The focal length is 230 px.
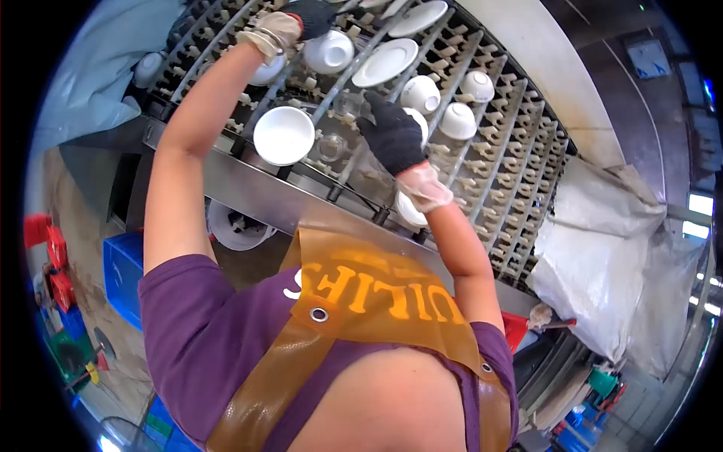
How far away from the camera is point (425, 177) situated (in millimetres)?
332

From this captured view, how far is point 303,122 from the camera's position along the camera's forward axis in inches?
12.59

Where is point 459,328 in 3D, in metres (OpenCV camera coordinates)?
(0.086, 0.111, 0.217)

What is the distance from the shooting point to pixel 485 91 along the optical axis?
45.2cm

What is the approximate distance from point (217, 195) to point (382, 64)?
387 millimetres

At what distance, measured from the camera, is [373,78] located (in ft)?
1.221

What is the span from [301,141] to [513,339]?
1030 millimetres

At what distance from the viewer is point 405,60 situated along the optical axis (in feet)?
1.120

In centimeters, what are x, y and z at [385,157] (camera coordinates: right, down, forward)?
(1.1, -9.9, 33.3)

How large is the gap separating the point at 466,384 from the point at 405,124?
0.328 meters

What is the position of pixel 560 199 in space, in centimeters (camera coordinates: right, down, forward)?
(66.1, -8.8, 64.4)

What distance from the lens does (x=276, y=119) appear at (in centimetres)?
29.8

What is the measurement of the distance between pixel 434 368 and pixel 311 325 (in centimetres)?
10.6

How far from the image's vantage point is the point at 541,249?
0.619 m

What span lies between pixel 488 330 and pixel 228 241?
105.5 centimetres

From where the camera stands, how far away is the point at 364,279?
0.249 m

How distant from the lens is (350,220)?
40.7 centimetres

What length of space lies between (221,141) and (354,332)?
0.382 metres
